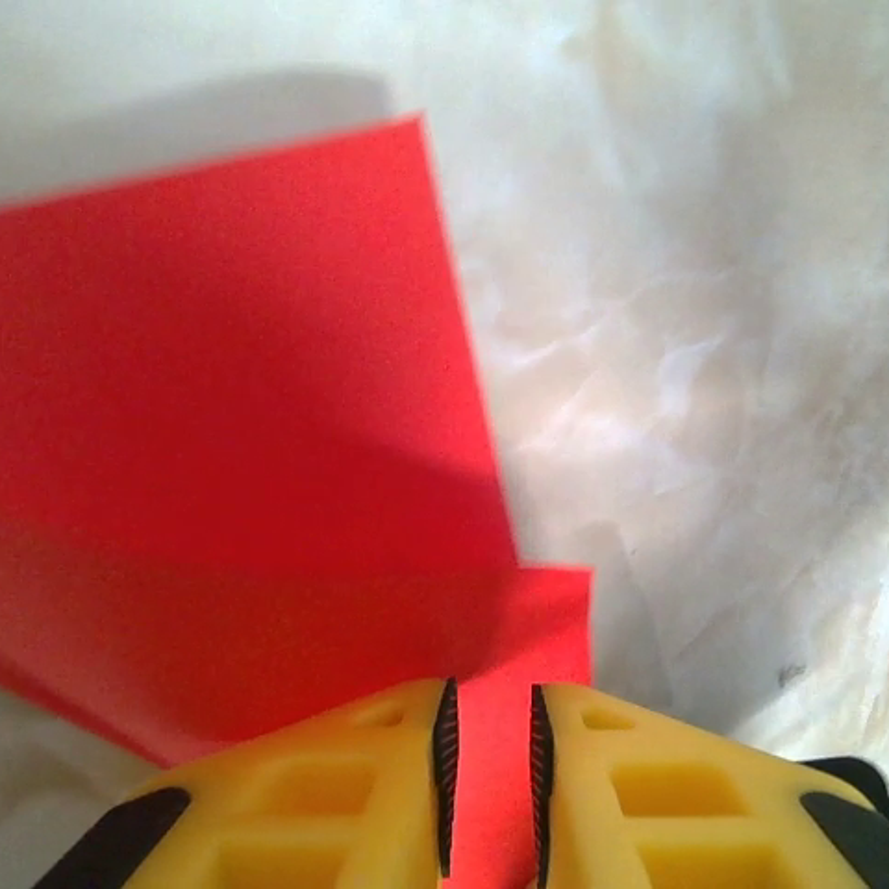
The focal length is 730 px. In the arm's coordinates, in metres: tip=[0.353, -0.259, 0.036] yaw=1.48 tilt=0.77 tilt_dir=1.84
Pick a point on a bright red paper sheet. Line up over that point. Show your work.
Bright red paper sheet: pixel (208, 513)
Where the gripper would land: (405, 659)
Offset right in the picture ~ -0.028 m
Offset up in the picture ~ 0.028 m
Picture right, in the arm's axes = (cos(yaw), sin(yaw)) = (cos(1.48), sin(1.48)) = (0.091, 0.996)
Picture up, in the arm's axes = (-sin(yaw), cos(yaw)) = (-0.996, 0.091)
Move = offset right * picture right + offset up * picture up = -0.028 * (0.091, 0.996) + 0.028 * (-0.996, 0.091) = (-0.030, -0.025) m
Goal = tip + move = (0.353, -0.259) + (-0.030, -0.025) = (0.323, -0.284) m
Distance to move = sqrt((-0.030)**2 + (-0.025)**2) = 0.039 m
Already lined up (within 0.02 m)? 0.039 >= 0.02, so no
